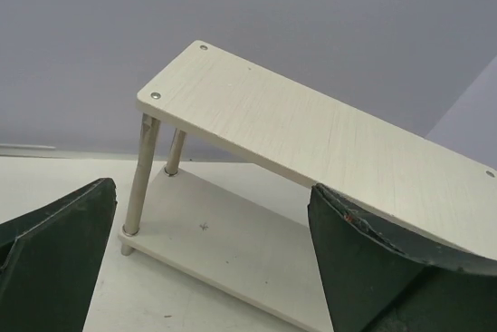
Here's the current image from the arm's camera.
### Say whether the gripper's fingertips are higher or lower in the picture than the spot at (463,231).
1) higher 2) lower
1) higher

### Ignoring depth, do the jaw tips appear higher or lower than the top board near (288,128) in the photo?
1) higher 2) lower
2) lower

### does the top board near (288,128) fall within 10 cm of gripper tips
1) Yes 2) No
2) No

